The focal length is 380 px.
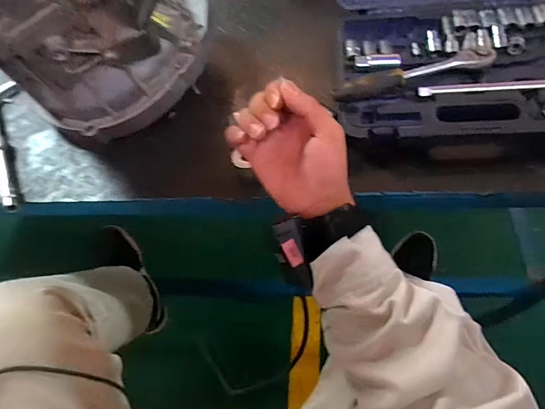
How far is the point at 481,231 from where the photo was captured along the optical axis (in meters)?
0.990

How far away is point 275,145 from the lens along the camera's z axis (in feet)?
1.194

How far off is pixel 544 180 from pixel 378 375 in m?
0.368

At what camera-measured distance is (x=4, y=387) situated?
41.0 cm

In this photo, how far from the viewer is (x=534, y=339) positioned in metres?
0.831

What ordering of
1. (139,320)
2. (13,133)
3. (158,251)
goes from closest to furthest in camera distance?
(13,133), (139,320), (158,251)

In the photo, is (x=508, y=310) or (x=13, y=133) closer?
(x=13, y=133)

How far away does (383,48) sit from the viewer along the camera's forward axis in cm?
57.4

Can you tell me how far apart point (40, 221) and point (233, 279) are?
508 millimetres

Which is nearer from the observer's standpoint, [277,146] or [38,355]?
[277,146]

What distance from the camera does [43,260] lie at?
3.155 ft

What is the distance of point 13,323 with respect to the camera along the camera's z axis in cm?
45.4

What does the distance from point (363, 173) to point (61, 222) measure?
767 mm

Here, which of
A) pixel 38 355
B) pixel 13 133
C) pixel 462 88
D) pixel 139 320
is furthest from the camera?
pixel 139 320

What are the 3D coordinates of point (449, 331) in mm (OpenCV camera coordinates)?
(147, 105, 304)

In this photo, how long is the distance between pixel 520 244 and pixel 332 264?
2.441 feet

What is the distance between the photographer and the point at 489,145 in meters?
0.507

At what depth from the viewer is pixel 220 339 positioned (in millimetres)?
791

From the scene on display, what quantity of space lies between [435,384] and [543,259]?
2.191 feet

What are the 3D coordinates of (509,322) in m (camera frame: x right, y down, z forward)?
(0.592, 0.293, 0.908)

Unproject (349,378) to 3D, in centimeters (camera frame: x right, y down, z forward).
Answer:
(7.1, 15.9, 34.0)

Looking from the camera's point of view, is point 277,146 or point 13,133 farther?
point 13,133

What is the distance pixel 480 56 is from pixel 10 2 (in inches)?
22.48
